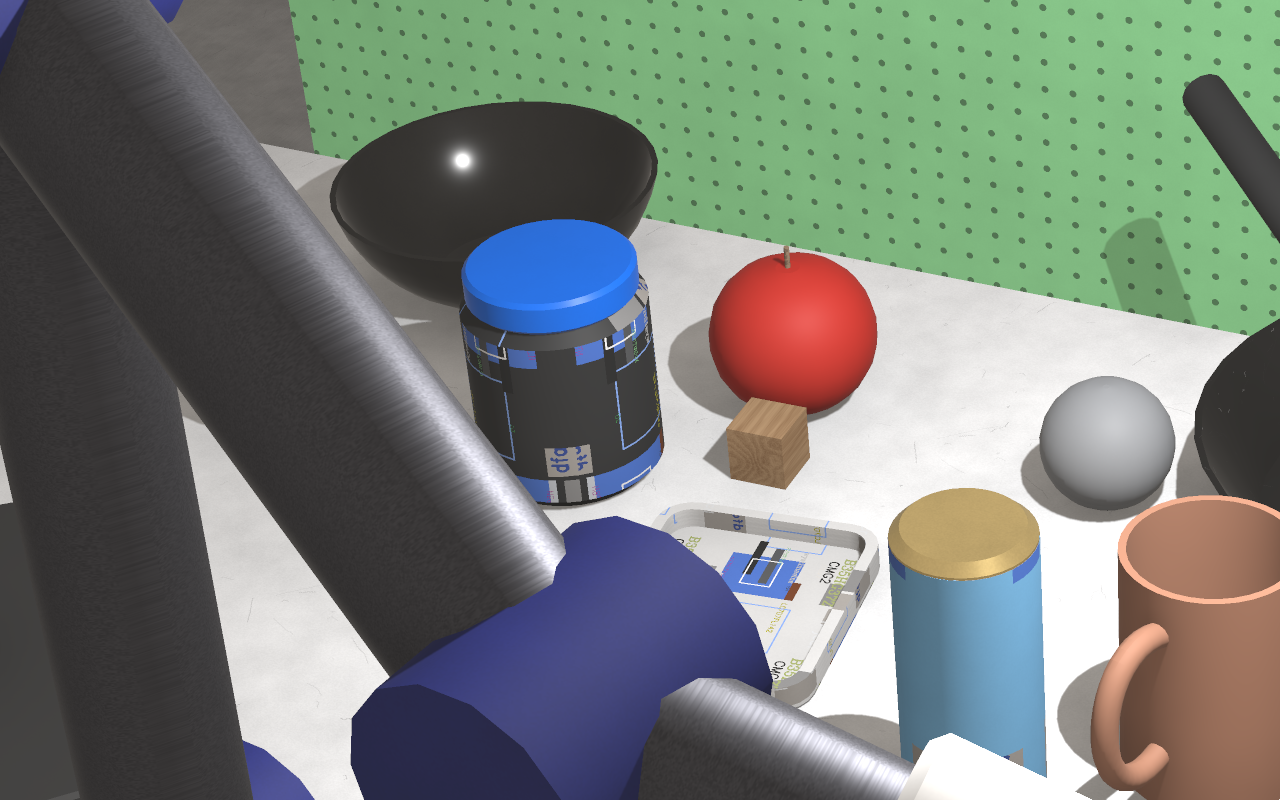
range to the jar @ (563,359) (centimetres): 130
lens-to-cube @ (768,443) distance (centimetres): 133
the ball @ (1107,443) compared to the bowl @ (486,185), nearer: ball
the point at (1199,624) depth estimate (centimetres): 109
